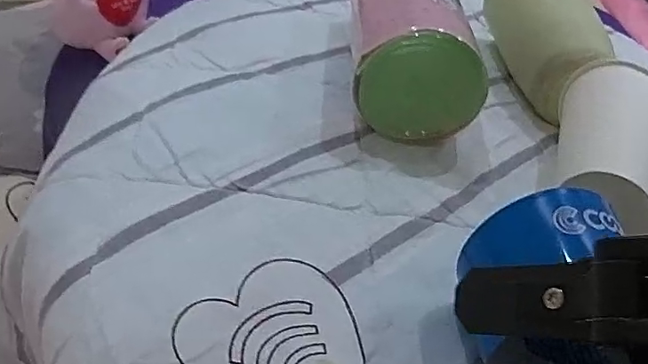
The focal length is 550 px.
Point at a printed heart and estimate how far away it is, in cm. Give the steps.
Pixel: (272, 344)
Opposite edges: (171, 327), (359, 338)
Span in pixels = √((359 − 171)² + (338 − 327)²) = 188 px
Real span ≈ 6.5 cm
Distance = focal length × real span / span in pixels = 550 × 6.5 / 188 = 19.0 cm
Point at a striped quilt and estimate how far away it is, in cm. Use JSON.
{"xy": [232, 203], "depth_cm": 22.3}
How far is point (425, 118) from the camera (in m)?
0.256
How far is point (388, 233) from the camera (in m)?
0.223
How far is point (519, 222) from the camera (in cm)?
16.4
